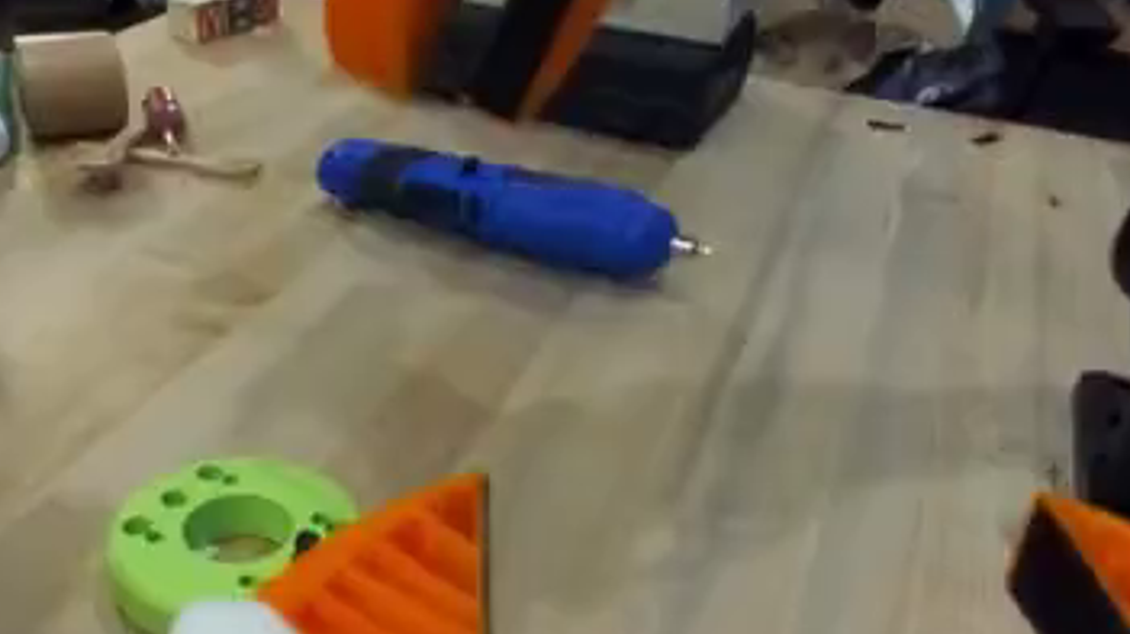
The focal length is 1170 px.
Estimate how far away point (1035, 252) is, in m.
0.698
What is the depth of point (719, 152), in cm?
79.4
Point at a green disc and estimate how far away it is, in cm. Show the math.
Position in the image: (220, 522)
Opposite edges: (114, 582), (324, 477)
Span in the image = √((324 - 114)² + (582 - 477)²) = 235 px
True span ≈ 8.5 cm
Distance = focal length × true span / span in the image = 1170 × 8.5 / 235 = 42.3 cm
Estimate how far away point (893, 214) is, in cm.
72.8
